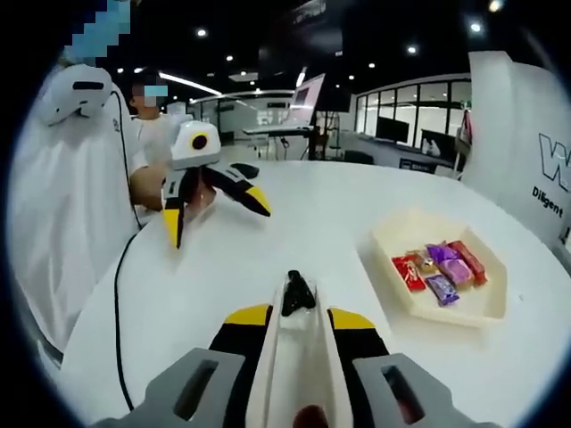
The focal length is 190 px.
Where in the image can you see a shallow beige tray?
(486, 303)

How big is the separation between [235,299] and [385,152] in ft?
8.308

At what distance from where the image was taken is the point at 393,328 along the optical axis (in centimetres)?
13.2

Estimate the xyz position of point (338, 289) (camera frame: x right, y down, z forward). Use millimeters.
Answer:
(42, 66, 177)

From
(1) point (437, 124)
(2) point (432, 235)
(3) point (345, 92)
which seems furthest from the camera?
(1) point (437, 124)

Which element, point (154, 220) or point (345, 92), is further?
point (345, 92)

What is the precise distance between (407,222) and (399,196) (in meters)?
0.196

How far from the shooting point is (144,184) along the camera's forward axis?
30.7cm

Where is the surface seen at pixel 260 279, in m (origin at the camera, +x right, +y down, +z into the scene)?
(-0.038, 0.058, 0.186)

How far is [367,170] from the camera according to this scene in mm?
629

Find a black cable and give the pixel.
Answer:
(116, 296)

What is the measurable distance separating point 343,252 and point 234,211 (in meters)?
0.197

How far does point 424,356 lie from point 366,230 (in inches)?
7.99

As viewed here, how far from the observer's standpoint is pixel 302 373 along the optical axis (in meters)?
0.103

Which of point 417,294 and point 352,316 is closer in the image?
point 352,316

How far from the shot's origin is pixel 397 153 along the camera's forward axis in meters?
1.900

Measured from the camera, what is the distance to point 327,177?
1.678 feet

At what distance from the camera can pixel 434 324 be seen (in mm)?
127

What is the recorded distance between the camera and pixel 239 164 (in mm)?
500
